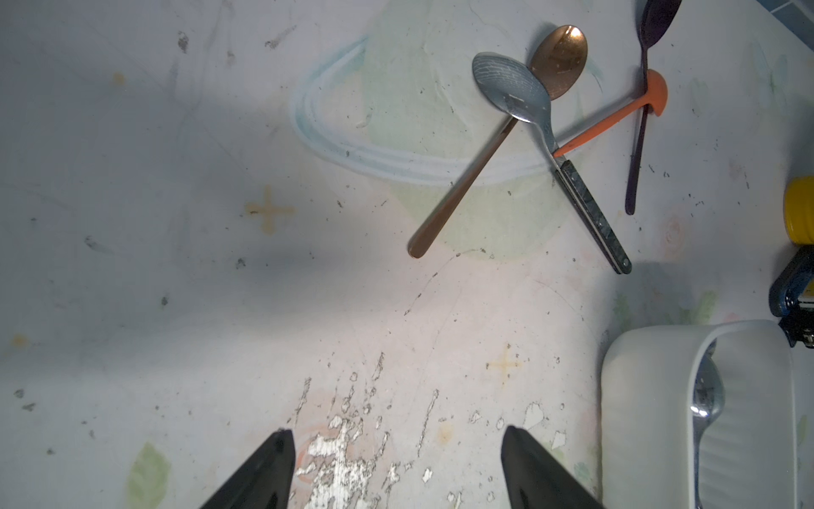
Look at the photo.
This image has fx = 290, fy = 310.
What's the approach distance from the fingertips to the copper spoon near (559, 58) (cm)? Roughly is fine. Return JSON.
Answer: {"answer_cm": 19}
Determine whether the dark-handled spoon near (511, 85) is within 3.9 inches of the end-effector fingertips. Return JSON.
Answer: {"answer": false}
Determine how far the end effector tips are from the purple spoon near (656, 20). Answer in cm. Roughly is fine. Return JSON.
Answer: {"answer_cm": 40}
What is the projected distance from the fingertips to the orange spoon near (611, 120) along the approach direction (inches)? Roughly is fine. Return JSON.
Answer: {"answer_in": 8}
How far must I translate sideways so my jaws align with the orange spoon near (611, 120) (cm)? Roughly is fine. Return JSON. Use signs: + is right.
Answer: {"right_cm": 18}
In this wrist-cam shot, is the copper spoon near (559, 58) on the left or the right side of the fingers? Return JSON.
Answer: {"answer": "right"}
